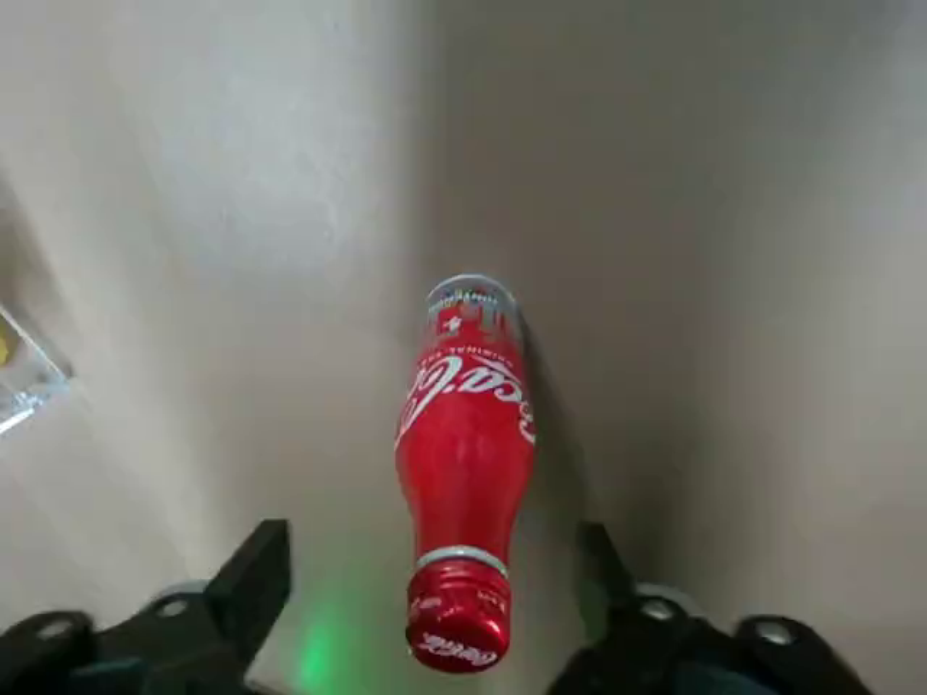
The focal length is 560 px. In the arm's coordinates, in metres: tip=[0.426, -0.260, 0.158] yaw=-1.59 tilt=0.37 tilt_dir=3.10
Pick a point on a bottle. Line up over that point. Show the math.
Bottle: pixel (464, 451)
Where the gripper would land: (441, 477)
Offset right in the picture: about 0.007 m
Offset up in the picture: about 0.002 m
Picture right, in the arm's axes = (cos(yaw), sin(yaw)) = (cos(-1.59), sin(-1.59)) = (-0.019, -1.000)
Picture up, in the arm's axes = (-sin(yaw), cos(yaw)) = (1.000, -0.019)
Move = offset right * picture right + offset up * picture up = 0.007 * (-0.019, -1.000) + 0.002 * (1.000, -0.019) = (0.002, -0.007) m
Goal = tip + move = (0.426, -0.260) + (0.002, -0.007) = (0.428, -0.267) m
Length of the move = sqrt(0.002^2 + (-0.007)^2) = 0.007 m
Already lined up (within 0.02 m)? 0.007 < 0.02, so yes
